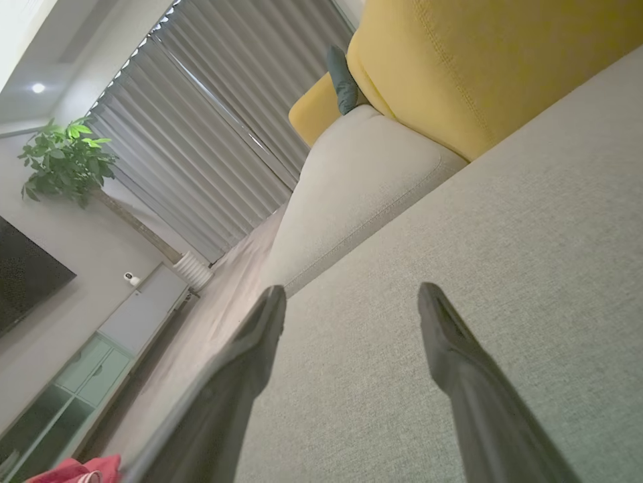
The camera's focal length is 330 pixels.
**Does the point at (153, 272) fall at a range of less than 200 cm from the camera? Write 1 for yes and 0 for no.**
0

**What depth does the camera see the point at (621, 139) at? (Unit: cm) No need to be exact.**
I'd say 24 cm.

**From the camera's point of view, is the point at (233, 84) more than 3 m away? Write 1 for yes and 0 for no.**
1

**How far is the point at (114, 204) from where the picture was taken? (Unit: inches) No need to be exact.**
134 in or so.

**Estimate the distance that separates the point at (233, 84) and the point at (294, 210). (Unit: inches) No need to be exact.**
They're about 120 in apart.

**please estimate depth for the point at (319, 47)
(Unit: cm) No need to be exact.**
The depth is 341 cm.

